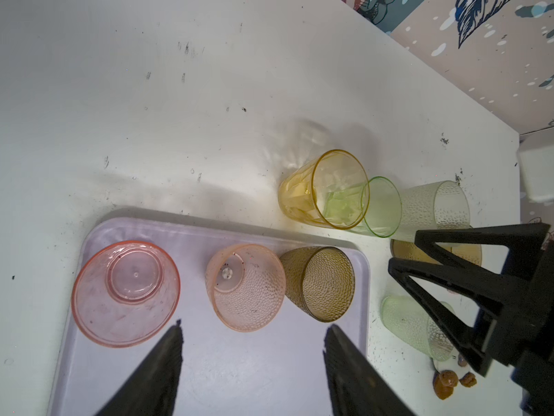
1. In this photo, is the gripper on the right or the left side of the amber tumbler near column 333, row 283?
(A) left (B) right
A
2. Must the gripper travel right to line up horizontally with the tray near column 259, row 371, which stays where it is?
(A) No (B) Yes
B
3. Compared with the amber tumbler near column 333, row 283, is the tray near column 259, row 371 down or up in the picture?
(A) up (B) down
B
